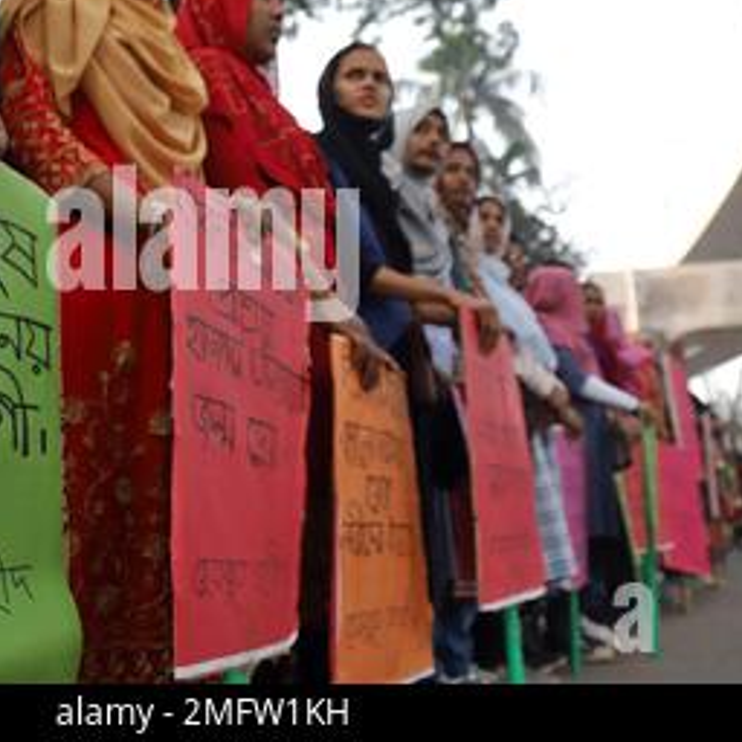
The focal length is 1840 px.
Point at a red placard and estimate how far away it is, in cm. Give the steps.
Location: (236, 456)
Endpoints: (218, 201), (236, 665)
Span in pixels = √((236 - 218)² + (665 - 201)²) = 464 px
Real span ≈ 65.1 cm
Depth = focal length · real span / span in pixels = 1840 · 65.1 / 464 = 258.2 cm
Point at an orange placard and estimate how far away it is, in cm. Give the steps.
Location: (378, 534)
Endpoints: (340, 337), (386, 682)
Span in pixels = √((386 - 340)² + (682 - 337)²) = 348 px
Real span ≈ 57.3 cm
Depth = focal length · real span / span in pixels = 1840 · 57.3 / 348 = 303.0 cm
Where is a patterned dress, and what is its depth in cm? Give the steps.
Location: (105, 410)
Endpoints: (13, 33), (146, 682)
Span in pixels = √((146 - 13)² + (682 - 33)²) = 662 px
Real span ≈ 92.0 cm
Depth = focal length · real span / span in pixels = 1840 · 92.0 / 662 = 255.7 cm
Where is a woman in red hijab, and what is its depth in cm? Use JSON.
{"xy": [265, 163], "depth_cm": 310.9}
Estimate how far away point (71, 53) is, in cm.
275.9
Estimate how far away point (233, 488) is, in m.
2.553
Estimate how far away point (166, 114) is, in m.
2.875
